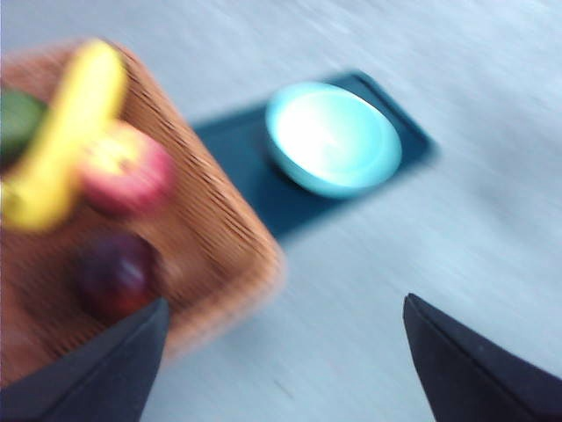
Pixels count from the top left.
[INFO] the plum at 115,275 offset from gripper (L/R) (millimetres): left: 113
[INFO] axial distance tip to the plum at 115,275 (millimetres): 124
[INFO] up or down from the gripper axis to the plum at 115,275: down
